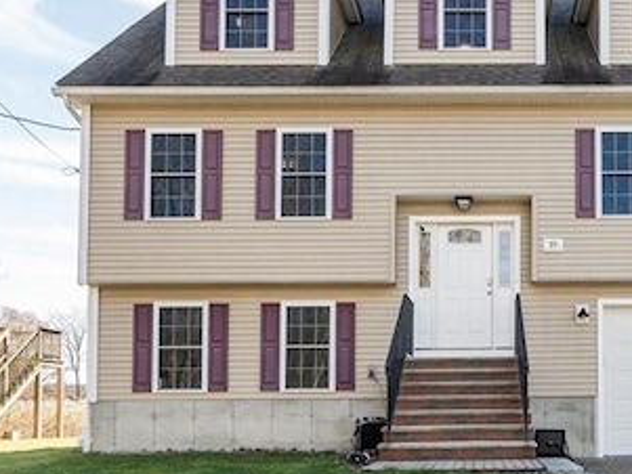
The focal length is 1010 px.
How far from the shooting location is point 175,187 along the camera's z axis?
610 inches

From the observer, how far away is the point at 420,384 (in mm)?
14289

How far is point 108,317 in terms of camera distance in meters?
15.7

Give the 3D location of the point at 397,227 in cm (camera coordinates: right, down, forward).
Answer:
(124, -14, 1532)

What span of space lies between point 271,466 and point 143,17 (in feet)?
29.7

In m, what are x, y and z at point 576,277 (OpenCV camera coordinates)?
(3.80, 0.61, 14.55)

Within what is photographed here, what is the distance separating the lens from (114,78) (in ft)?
51.0

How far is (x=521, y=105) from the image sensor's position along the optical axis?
14.8 metres

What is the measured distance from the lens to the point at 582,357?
1478cm

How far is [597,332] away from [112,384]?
284 inches

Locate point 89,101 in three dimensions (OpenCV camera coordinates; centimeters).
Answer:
(-332, -202, 1554)

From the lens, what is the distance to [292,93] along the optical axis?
48.8ft

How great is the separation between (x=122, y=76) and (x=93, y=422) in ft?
16.8

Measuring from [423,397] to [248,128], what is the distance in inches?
187

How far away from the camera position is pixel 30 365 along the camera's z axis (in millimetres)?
25969

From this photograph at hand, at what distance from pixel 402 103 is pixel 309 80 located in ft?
4.62

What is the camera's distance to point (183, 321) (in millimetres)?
15629

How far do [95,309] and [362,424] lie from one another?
172 inches
